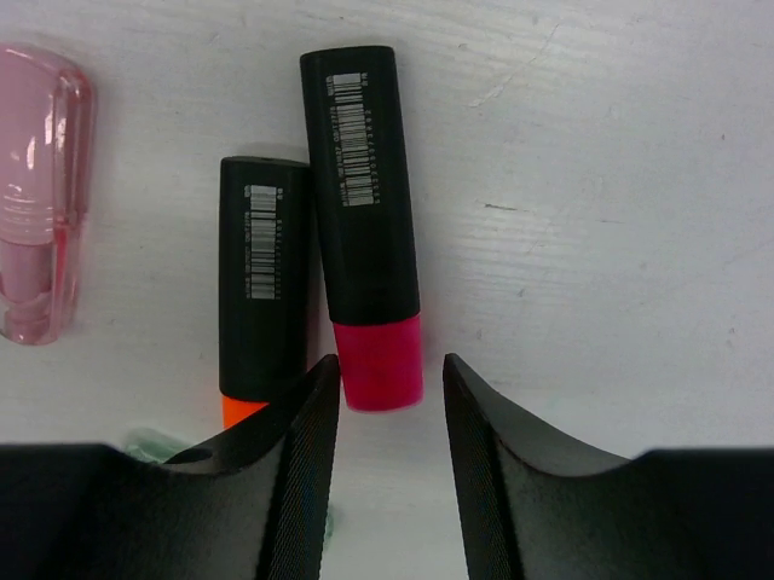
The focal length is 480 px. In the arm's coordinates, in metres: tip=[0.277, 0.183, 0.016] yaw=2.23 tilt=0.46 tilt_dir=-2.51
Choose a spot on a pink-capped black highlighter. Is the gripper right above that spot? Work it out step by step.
Pink-capped black highlighter: at (363, 216)
Going straight down, the gripper lands at: (392, 354)
Offset right in the picture ≈ -0.008 m
Offset up in the picture ≈ 0.045 m
Picture right, in the arm's axes = (cos(yaw), sin(yaw)) = (cos(2.23), sin(2.23)) = (-0.612, 0.790)
Picture up, in the arm's axes = (-sin(yaw), cos(yaw)) = (-0.790, -0.612)
Move = offset right × picture right + offset up × picture up = -0.008 × (-0.612, 0.790) + 0.045 × (-0.790, -0.612) = (-0.031, -0.034) m
Goal = tip + move = (0.277, 0.183) + (-0.031, -0.034) = (0.246, 0.149) m
Length of the move = √((-0.031)² + (-0.034)²) = 0.046 m
Lined up (within 0.02 m)? 0.046 ≥ 0.02, so no
